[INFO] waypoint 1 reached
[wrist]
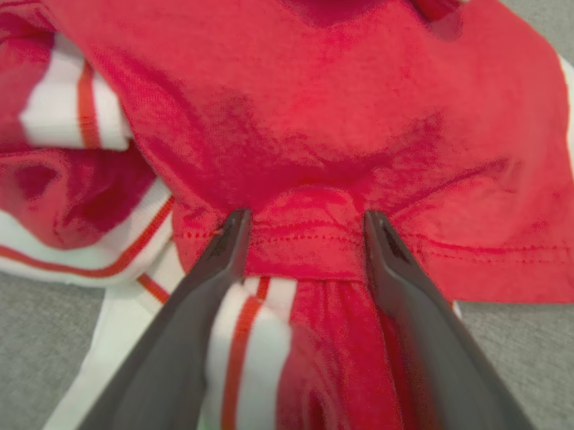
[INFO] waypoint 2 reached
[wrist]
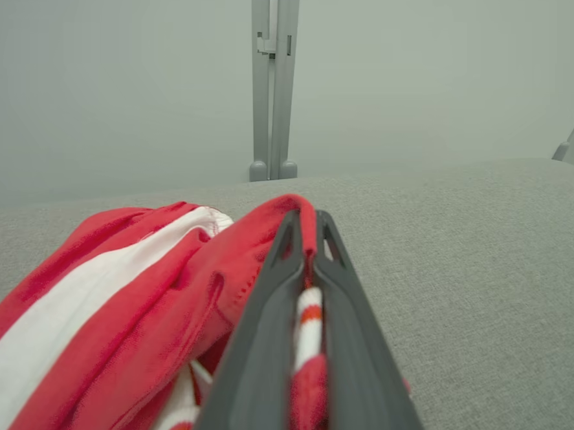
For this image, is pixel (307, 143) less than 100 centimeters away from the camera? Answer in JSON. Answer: {"result": true}
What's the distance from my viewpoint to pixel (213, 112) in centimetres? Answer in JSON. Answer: {"result_cm": 62.7}
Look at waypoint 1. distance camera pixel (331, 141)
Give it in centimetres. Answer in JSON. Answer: {"result_cm": 8.6}
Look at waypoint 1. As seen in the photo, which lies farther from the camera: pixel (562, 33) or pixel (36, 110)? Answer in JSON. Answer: {"result": "pixel (562, 33)"}
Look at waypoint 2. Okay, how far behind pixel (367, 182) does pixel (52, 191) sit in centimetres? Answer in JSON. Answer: {"result_cm": 20.9}
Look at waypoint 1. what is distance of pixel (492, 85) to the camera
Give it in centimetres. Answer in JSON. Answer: {"result_cm": 9.6}
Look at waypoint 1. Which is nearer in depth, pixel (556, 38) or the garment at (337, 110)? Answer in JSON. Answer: {"result": "garment at (337, 110)"}
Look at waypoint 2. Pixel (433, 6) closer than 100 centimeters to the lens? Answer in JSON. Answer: {"result": true}
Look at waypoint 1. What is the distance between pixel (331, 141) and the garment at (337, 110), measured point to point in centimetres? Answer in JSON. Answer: {"result_cm": 0.9}
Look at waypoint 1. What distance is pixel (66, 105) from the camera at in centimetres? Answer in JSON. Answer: {"result_cm": 8.1}
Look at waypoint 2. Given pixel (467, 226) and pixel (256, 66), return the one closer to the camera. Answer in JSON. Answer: {"result": "pixel (467, 226)"}
